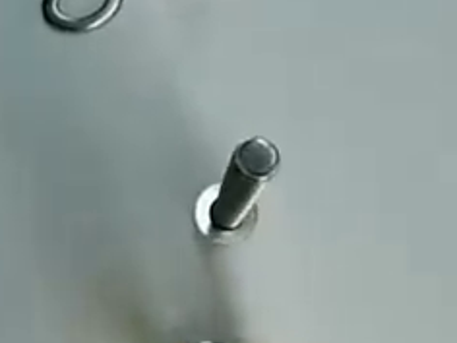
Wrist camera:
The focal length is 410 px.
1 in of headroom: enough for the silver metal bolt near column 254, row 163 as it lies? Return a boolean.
false
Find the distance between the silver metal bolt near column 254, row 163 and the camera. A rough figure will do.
3 in
